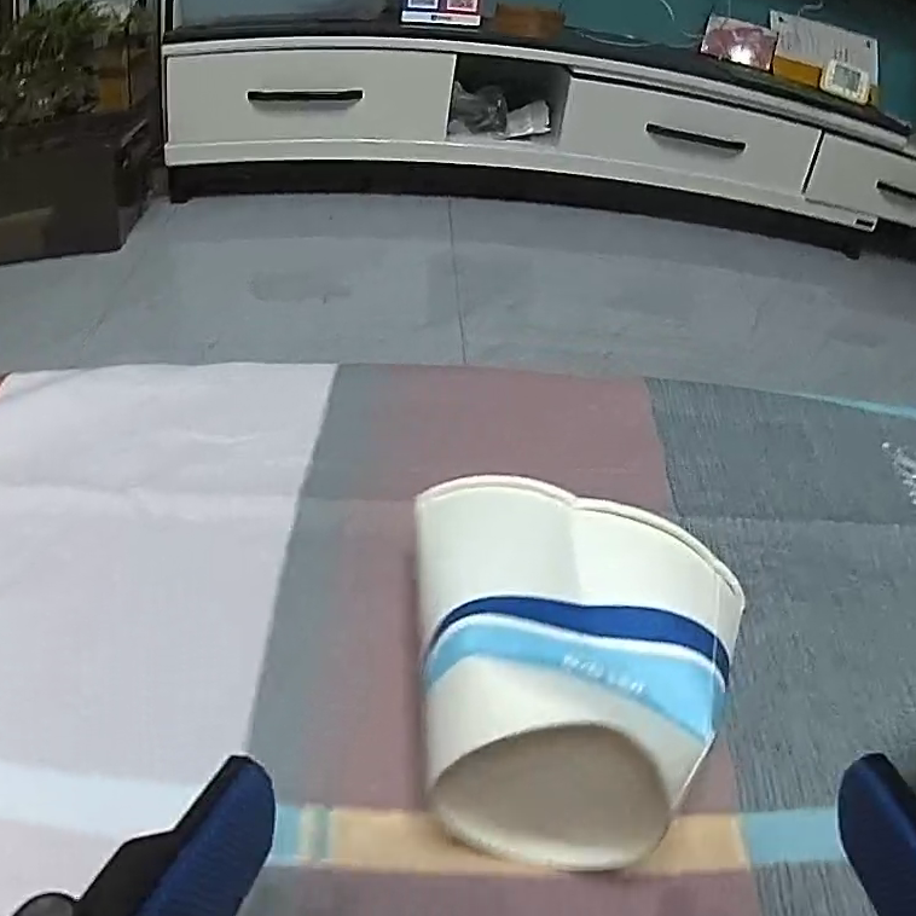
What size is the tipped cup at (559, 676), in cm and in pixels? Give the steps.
Physical size ≈ 6.7 cm
Opposite edges: (420, 650), (724, 708)
Size in pixels = sqrt((724 - 420)^2 + (708 - 650)^2) = 309 px
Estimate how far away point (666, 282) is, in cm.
135.1
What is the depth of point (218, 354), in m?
0.976
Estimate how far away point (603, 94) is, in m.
1.312
